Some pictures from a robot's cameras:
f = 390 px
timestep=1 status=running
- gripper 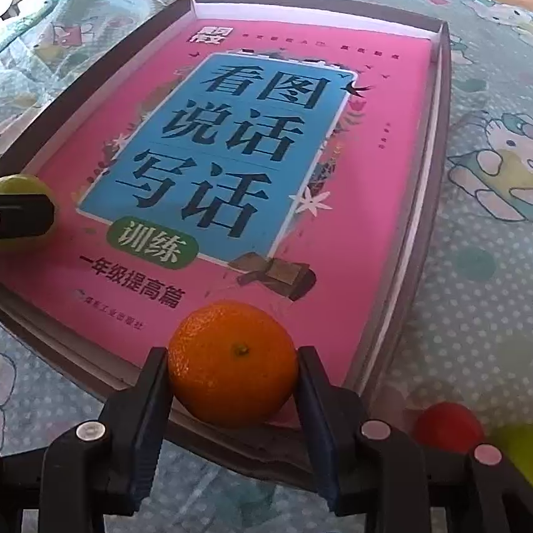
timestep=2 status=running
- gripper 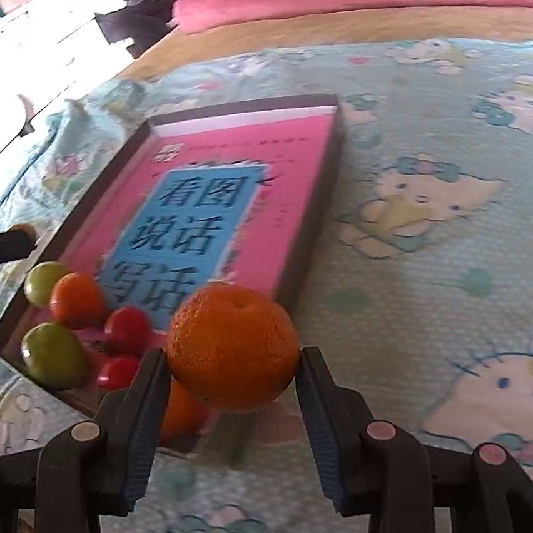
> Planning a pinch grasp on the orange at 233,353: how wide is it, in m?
0.039
